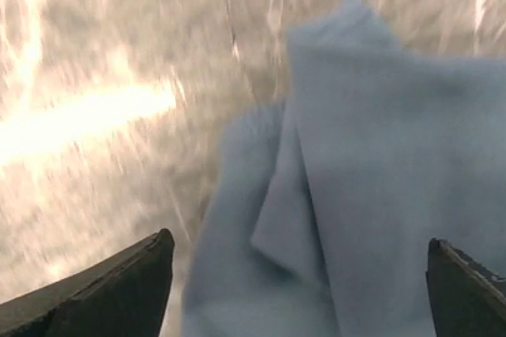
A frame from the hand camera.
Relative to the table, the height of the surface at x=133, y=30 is 0 millimetres.
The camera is 177 millimetres above the table.
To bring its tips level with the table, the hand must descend 33 millimetres.
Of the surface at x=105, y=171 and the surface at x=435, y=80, the surface at x=435, y=80 is higher.
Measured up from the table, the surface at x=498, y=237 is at 33 millimetres.
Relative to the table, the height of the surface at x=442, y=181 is 28 millimetres.
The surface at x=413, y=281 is 23 millimetres above the table.
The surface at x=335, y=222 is 22 millimetres above the table.
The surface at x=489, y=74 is 31 millimetres above the table.
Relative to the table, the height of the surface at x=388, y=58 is 25 millimetres.
